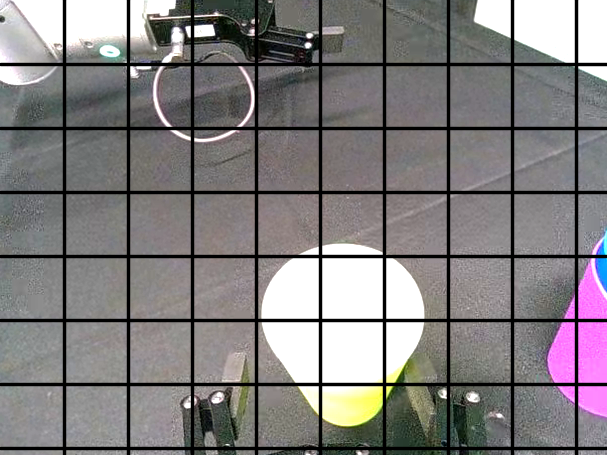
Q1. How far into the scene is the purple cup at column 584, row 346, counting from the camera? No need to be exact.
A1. The depth is 7 inches.

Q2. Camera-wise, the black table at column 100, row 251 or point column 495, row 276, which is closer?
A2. Point column 495, row 276 is closer to the camera.

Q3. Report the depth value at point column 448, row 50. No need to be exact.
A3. About 19 inches.

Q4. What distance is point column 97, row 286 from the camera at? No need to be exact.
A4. 11 inches from the camera.

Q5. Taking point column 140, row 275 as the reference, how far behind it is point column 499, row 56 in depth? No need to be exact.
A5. Approximately 7 inches.

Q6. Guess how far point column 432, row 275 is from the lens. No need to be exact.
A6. 10 inches from the camera.

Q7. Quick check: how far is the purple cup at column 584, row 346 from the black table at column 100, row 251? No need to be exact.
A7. Somewhere around 12 inches.

